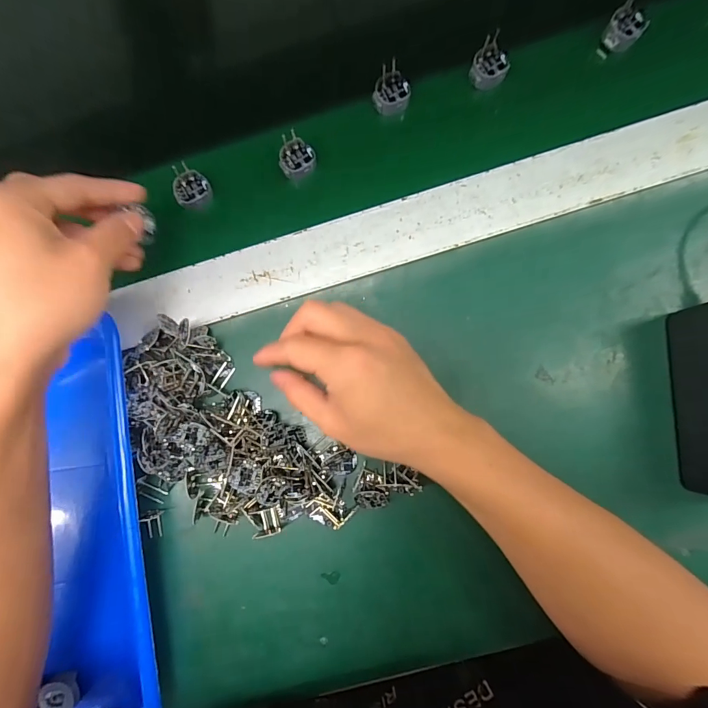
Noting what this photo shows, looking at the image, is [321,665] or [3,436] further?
[321,665]

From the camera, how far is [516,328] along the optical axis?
0.316 m

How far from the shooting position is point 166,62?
1.454 feet

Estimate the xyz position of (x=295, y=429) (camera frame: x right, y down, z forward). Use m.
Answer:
(-0.046, 0.058, 0.296)

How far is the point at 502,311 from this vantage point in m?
0.318

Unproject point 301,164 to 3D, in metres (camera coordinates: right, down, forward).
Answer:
(-0.044, -0.149, 0.330)

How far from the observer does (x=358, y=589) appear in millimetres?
292

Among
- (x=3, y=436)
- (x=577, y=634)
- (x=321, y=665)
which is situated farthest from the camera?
(x=321, y=665)

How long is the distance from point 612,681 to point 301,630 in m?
0.204

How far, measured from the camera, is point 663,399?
0.303 meters

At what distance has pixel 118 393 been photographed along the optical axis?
0.921ft

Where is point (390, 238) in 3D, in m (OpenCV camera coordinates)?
(0.026, -0.088, 0.321)

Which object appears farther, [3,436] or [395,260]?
[395,260]

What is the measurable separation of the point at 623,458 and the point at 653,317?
0.105 meters

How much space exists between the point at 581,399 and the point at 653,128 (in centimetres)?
20.7

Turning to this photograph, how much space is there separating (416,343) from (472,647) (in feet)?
0.750

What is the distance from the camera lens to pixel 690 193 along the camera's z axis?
1.048 ft

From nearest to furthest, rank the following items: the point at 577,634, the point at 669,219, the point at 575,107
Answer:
the point at 577,634 → the point at 669,219 → the point at 575,107

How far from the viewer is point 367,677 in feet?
0.929

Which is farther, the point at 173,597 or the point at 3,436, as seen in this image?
the point at 173,597

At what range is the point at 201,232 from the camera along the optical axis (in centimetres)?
34.5

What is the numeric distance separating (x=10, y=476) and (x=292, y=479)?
0.549ft

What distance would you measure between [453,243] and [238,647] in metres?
0.348
